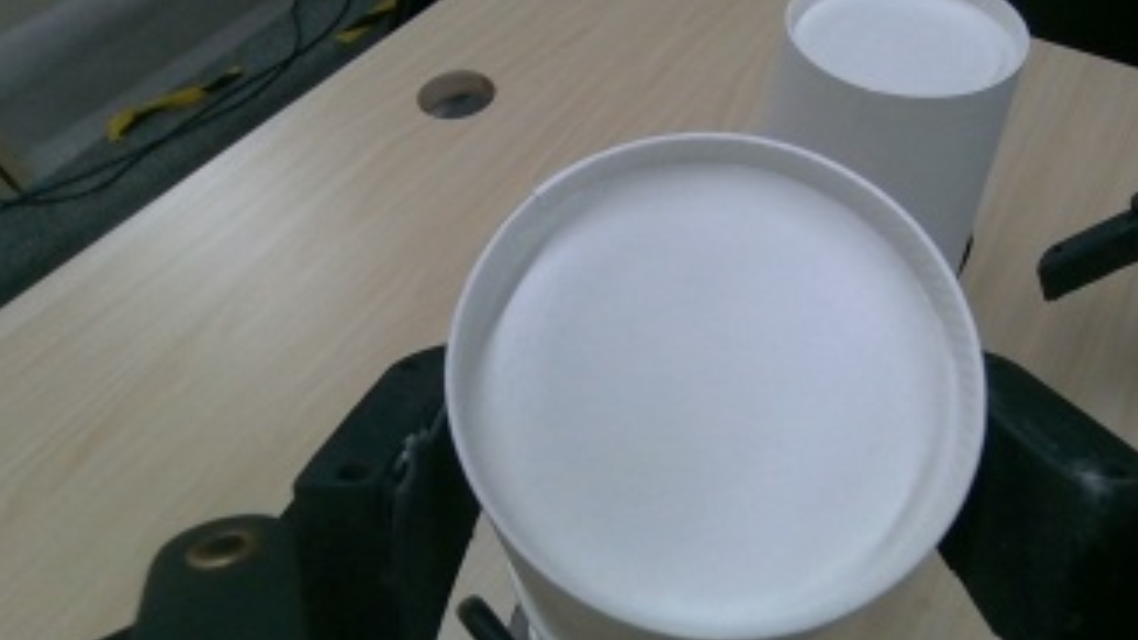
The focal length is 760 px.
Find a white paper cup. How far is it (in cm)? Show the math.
Pixel: (905, 50)
Endpoints: (780, 67), (998, 133)
Size in the image = √((998 - 780)² + (133 - 67)²) = 228 px
Actual size ≈ 5.0 cm
Depth = focal length × actual size / size in the image = 760 × 5.0 / 228 = 16.7 cm
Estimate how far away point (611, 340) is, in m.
0.080
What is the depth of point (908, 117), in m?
0.159
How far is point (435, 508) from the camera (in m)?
0.082
